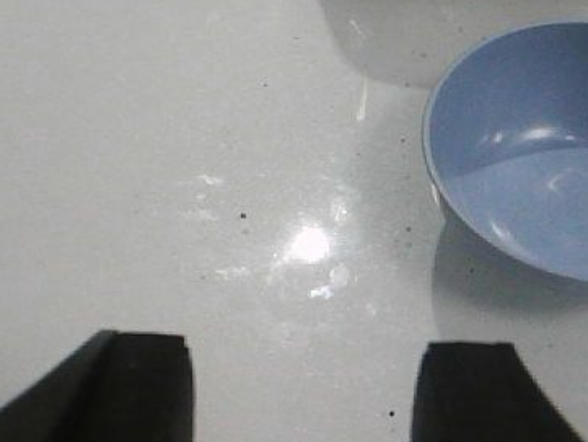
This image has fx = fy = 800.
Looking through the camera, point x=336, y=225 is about 37.2 cm away.
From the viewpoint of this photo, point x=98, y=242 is 37.7 cm away.
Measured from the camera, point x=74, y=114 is 42.2 cm away.
